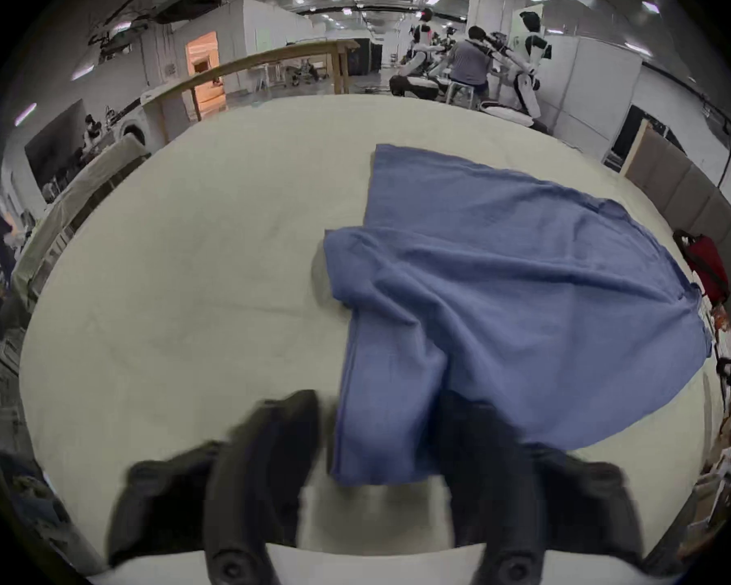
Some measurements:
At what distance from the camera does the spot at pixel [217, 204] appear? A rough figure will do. 23 centimetres
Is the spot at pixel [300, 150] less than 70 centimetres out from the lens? Yes
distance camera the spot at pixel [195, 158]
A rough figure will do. 34 centimetres
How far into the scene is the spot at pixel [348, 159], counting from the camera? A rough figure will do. 27 centimetres
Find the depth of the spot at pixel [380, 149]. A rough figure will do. 29 centimetres
